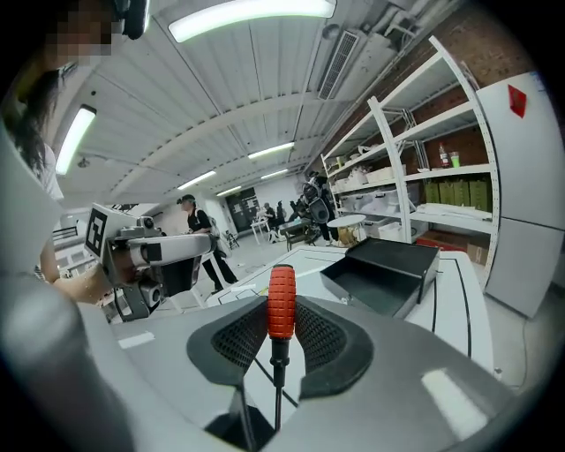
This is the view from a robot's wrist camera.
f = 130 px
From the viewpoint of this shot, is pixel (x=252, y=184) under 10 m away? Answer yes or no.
Yes
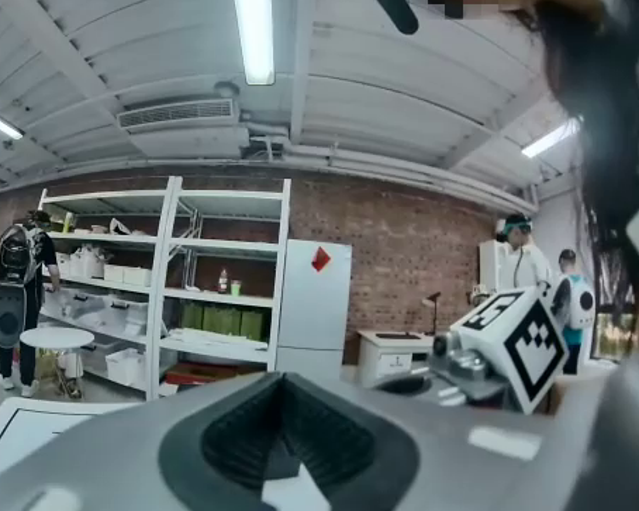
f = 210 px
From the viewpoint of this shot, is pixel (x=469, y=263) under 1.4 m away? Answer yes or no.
No
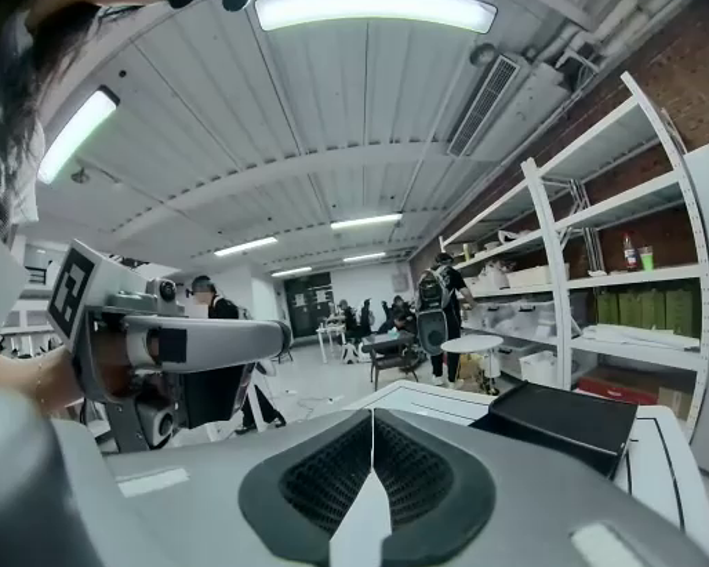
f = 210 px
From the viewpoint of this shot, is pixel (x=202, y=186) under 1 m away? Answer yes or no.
No
